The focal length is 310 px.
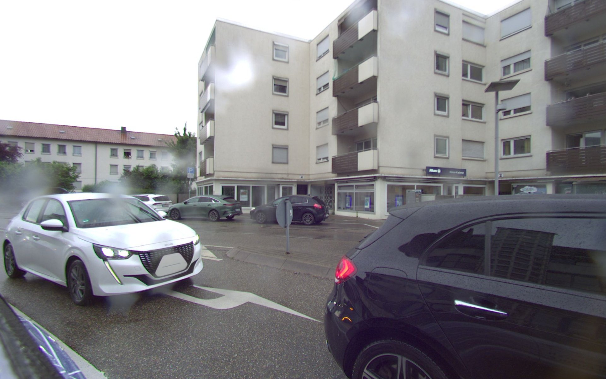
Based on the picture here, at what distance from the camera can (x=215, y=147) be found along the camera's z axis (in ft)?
77.3

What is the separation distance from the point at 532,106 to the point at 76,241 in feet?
101

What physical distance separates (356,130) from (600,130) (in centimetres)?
1424

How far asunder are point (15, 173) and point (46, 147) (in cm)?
1975

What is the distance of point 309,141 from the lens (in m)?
26.9

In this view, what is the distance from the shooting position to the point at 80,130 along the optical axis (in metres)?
52.1

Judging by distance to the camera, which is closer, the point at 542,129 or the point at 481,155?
the point at 542,129

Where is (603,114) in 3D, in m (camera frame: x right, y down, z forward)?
(16.53, -3.87, 17.07)

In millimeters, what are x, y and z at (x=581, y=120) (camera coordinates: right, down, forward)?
(16577, -3869, 18439)

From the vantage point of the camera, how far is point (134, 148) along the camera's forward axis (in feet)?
172

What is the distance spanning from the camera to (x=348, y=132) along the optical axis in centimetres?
2203

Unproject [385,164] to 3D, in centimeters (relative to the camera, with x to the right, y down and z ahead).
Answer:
(524, -139, 1897)

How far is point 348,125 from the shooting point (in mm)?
21159

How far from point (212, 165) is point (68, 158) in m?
37.7

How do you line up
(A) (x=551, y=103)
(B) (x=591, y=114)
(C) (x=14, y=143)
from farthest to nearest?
(C) (x=14, y=143) → (A) (x=551, y=103) → (B) (x=591, y=114)

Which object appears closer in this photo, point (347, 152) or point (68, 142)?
point (347, 152)

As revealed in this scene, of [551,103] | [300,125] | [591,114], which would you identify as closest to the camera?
[591,114]

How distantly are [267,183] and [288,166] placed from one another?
2.37 meters

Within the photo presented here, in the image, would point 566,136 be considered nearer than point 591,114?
No

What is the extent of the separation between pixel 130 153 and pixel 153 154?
6700 mm

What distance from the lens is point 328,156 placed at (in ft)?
79.5

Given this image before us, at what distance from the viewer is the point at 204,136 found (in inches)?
1101

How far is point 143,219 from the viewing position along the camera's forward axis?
4.73 metres
